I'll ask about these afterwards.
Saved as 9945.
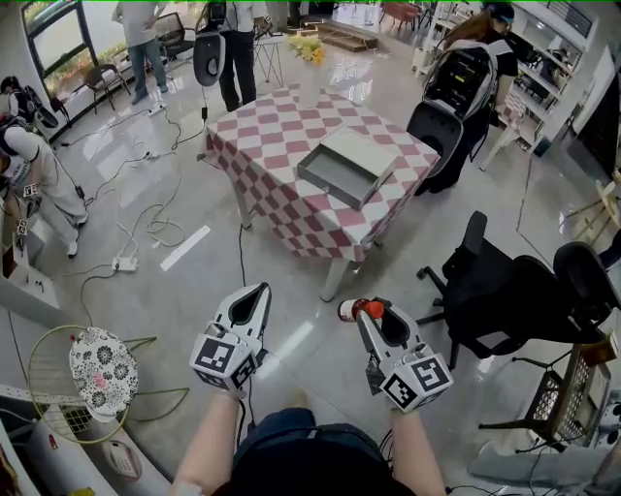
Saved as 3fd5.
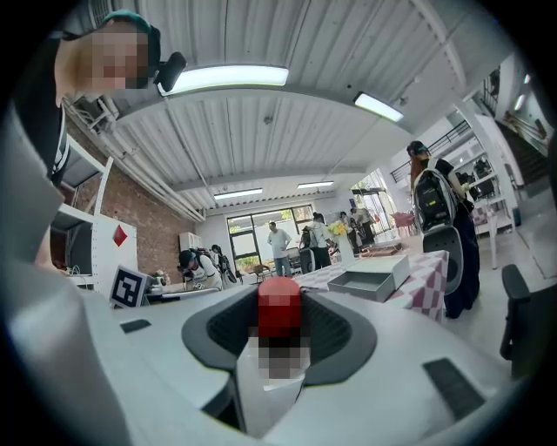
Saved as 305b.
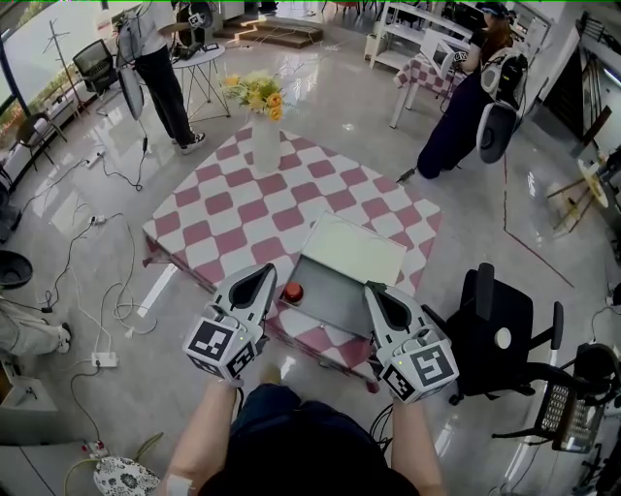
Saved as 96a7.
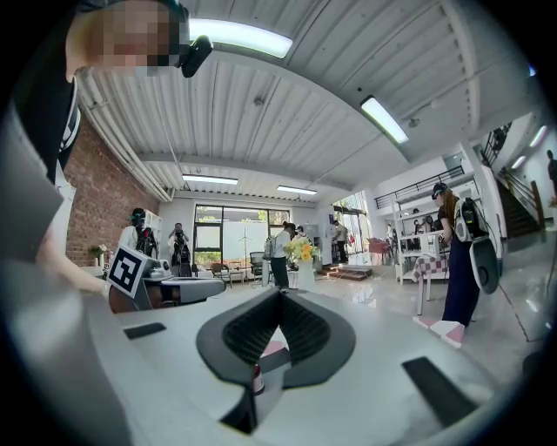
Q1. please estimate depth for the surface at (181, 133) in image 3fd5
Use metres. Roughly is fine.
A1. ~1.4 m

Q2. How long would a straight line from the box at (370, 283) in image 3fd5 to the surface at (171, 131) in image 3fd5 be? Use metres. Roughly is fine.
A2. ~2.7 m

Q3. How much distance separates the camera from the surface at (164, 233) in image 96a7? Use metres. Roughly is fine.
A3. ~3.3 m

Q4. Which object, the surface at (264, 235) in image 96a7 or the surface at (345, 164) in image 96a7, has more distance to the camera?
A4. The surface at (264, 235) in image 96a7

